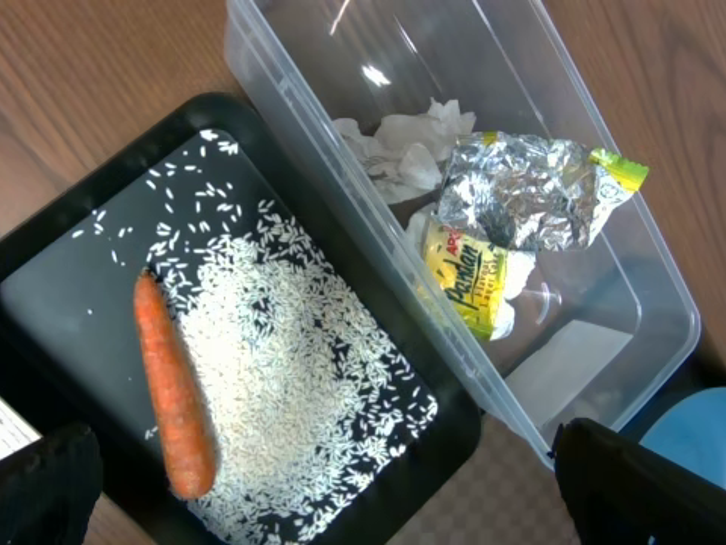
Say the depth of pixel (628, 282). (Unit: inches) Round it. Just the number.
13

I need to know which is nearer the camera, pixel (235, 441) or the black tray at (3, 288).
black tray at (3, 288)

Depth-wise, the wrapper at (480, 280) or the carrot at (173, 389): which comes first?
carrot

I'd like to know the distance between the black tray at (3, 288) and the carrot at (173, 389). (Unit: inches) Round it. Just the number.
4

Depth of pixel (295, 374) from the viewer in inches? Round it. Just the number.
12

